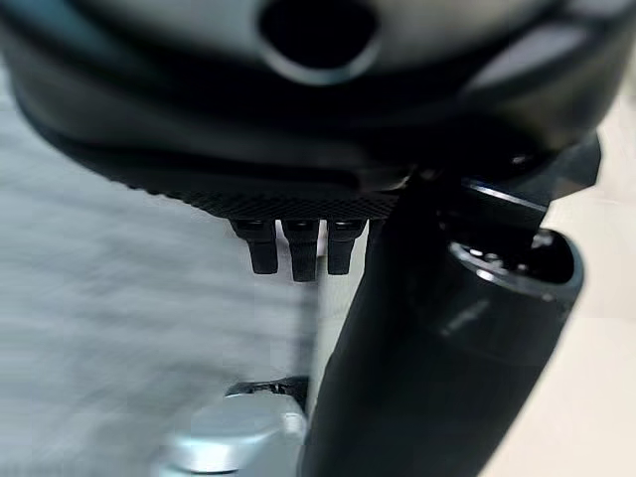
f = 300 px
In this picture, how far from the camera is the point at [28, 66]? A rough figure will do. Approx. 2 inches.
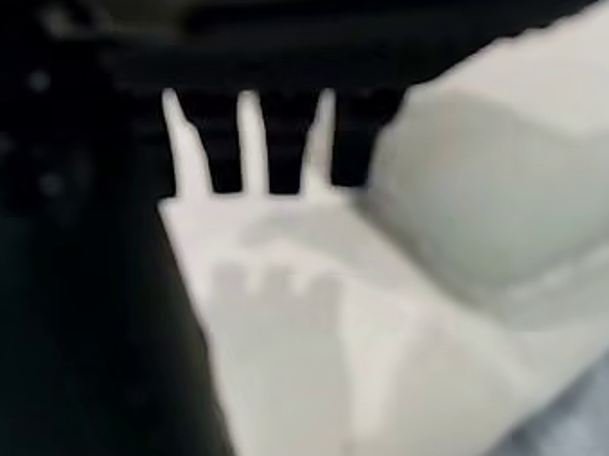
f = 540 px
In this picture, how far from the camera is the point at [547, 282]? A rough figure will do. Approx. 8 inches.
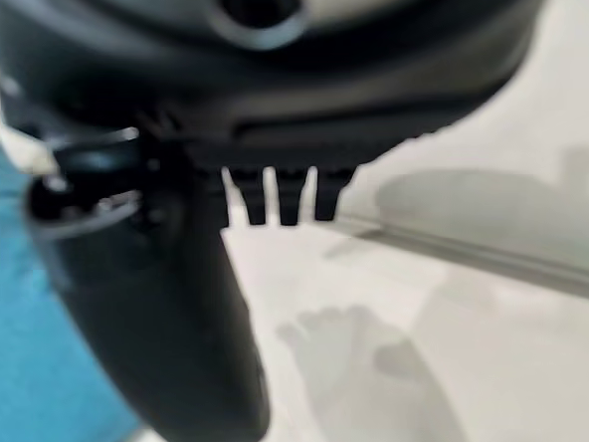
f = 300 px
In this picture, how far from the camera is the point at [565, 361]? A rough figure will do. Approx. 7 inches.
